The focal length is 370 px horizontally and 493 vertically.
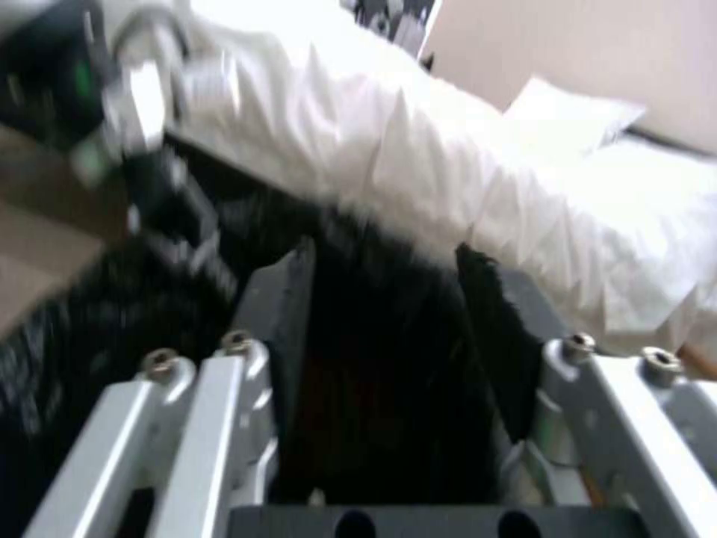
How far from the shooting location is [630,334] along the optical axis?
78.4cm

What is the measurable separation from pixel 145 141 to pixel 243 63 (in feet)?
1.313

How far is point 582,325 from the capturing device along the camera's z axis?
0.821 metres

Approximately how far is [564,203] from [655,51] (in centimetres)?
131.3

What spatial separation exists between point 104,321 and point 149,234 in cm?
5.1

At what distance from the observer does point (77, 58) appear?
0.641 ft

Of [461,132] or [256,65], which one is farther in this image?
[461,132]

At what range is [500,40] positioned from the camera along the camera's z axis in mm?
1883

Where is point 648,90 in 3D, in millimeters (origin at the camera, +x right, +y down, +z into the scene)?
(1256, -583, 1564)

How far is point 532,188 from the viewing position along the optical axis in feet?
2.456

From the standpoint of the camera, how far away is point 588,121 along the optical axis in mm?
1582

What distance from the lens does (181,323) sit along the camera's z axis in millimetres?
268

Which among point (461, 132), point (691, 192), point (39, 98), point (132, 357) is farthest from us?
point (691, 192)

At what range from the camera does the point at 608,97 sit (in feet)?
5.703

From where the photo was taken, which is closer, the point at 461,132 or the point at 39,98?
the point at 39,98

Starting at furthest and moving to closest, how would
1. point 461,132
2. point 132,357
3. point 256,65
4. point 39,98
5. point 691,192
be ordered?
1. point 691,192
2. point 461,132
3. point 256,65
4. point 132,357
5. point 39,98

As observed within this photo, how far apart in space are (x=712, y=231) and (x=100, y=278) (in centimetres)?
138.2

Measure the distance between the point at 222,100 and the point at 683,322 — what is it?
0.972 m

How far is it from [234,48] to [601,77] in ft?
6.366

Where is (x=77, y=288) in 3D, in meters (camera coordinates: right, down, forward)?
(-0.177, 0.008, 0.227)

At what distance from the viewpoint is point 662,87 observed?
151.2 centimetres

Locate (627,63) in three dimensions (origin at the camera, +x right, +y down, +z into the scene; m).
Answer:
(1.259, -0.727, 1.694)

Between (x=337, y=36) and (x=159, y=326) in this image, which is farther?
(x=337, y=36)
